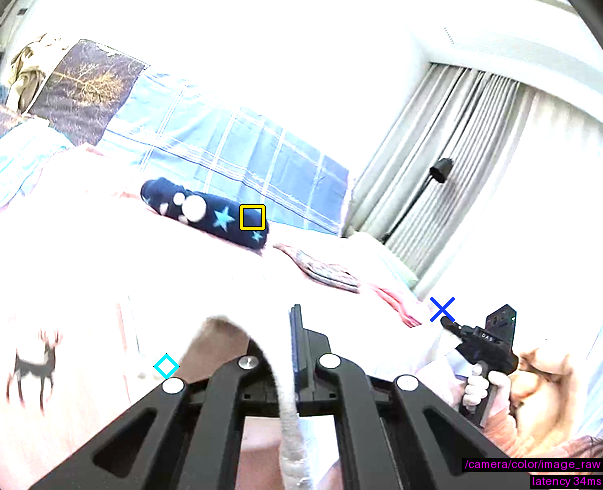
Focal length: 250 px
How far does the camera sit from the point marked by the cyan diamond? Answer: 22.4 centimetres
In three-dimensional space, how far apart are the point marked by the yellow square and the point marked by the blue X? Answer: 128.4 centimetres
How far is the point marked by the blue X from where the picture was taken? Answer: 130.0 centimetres
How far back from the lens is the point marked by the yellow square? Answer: 61.5 centimetres
